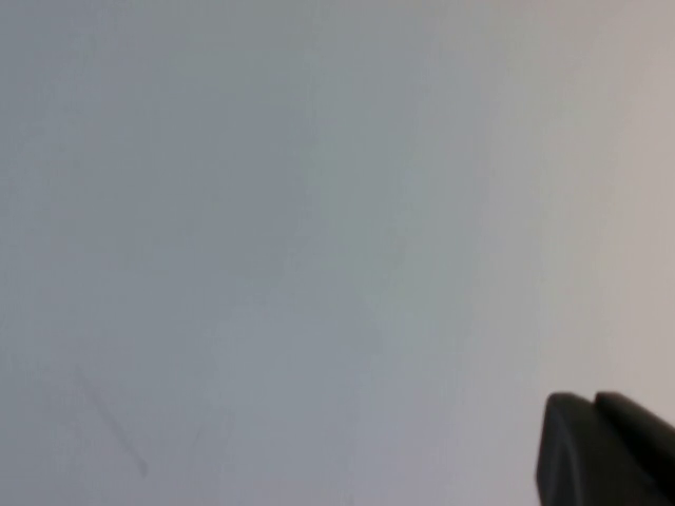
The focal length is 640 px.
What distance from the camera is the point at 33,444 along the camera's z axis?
53.0 centimetres

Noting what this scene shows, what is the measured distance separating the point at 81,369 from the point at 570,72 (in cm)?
45.1

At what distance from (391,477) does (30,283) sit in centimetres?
33.6

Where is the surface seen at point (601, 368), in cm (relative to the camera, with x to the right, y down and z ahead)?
(22.2, 8.5, 53.8)

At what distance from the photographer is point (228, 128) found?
49.8cm

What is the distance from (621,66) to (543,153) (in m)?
0.086

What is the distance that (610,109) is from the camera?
0.497 m

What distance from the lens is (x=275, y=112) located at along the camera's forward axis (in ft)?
1.626

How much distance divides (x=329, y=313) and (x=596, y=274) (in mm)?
218

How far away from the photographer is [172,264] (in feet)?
1.686

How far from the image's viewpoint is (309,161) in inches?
19.76

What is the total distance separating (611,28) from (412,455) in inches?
14.76

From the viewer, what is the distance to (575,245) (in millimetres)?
511

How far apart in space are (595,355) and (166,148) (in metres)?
0.387

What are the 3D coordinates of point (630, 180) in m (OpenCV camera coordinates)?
(0.230, -0.067, 0.505)

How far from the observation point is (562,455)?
104 millimetres

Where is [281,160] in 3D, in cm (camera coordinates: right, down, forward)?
(-4.3, -8.3, 50.2)

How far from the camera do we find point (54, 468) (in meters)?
0.534
